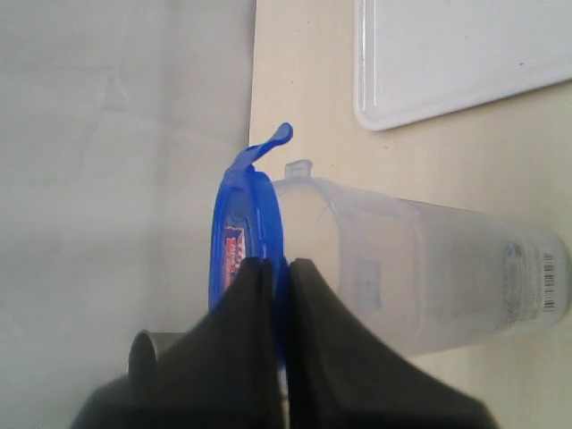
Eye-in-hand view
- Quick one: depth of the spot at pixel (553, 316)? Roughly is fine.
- 231 mm
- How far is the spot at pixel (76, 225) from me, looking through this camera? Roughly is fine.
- 459 mm
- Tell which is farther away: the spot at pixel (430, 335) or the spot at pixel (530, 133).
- The spot at pixel (530, 133)
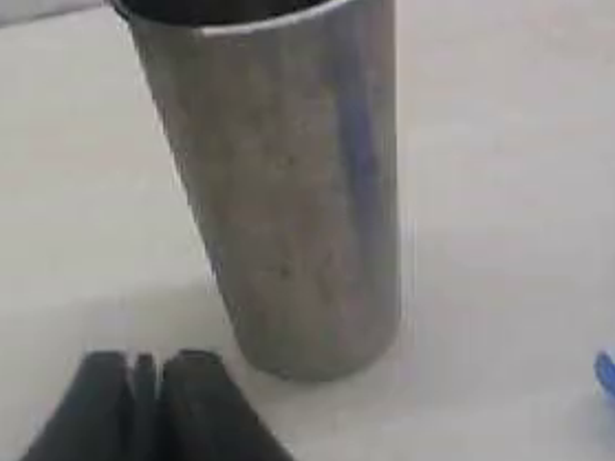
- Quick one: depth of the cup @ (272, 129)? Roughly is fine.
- 313 mm
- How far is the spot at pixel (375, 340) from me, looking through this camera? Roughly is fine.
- 378 mm
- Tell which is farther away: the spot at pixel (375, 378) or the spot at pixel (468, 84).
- The spot at pixel (468, 84)
